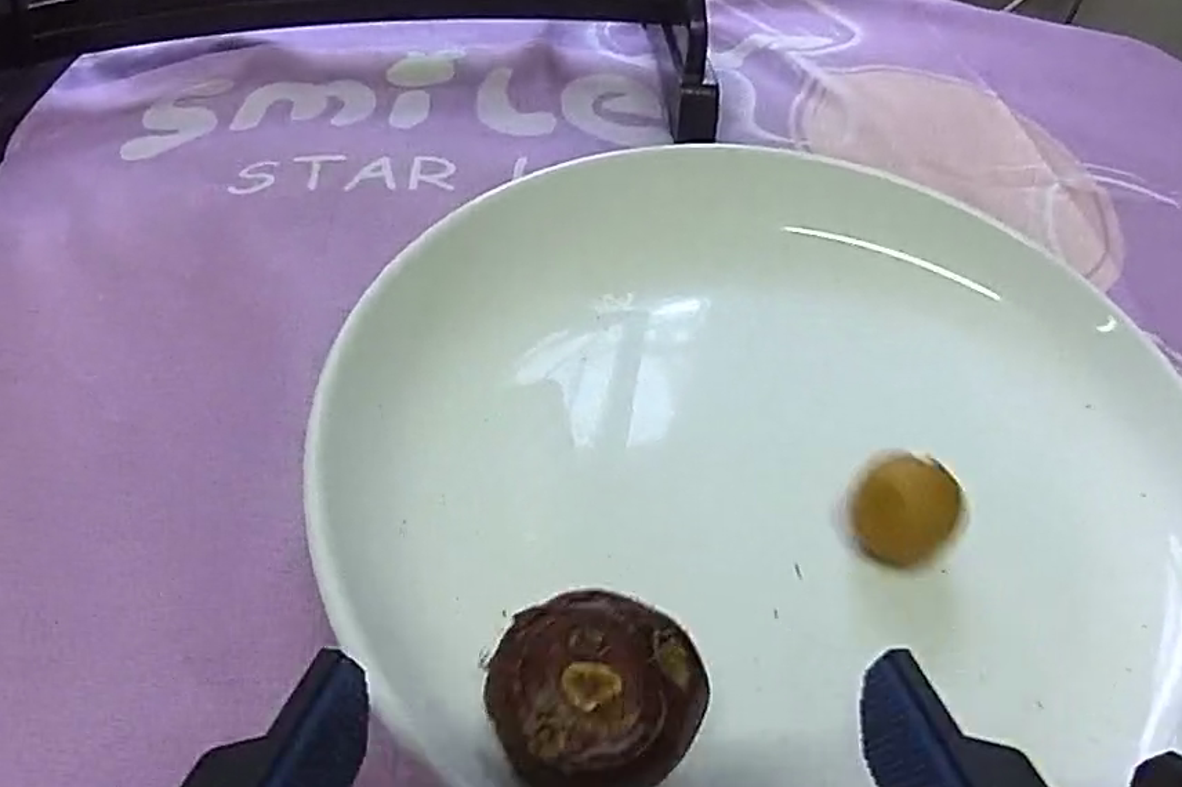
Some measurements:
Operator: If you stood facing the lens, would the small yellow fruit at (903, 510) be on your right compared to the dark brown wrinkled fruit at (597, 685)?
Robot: no
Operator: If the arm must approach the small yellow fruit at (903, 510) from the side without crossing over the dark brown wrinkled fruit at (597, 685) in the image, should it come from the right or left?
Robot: right
